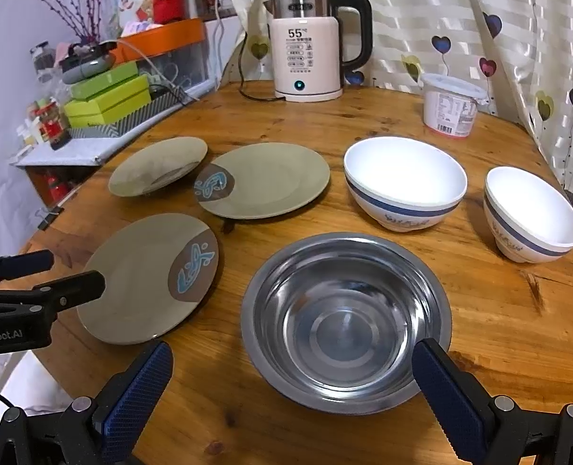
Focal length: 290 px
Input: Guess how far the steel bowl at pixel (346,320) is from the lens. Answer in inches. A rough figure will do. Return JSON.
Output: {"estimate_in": 8}
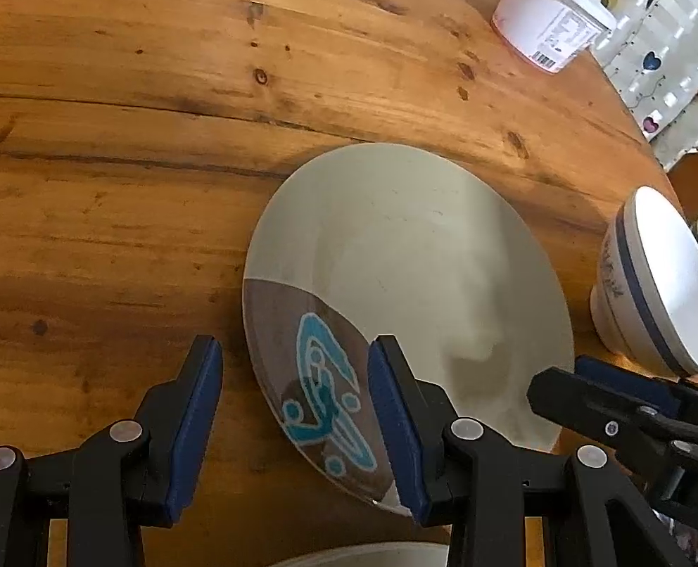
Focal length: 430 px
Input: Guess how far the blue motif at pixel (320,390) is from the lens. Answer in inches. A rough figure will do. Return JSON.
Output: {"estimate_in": 5}
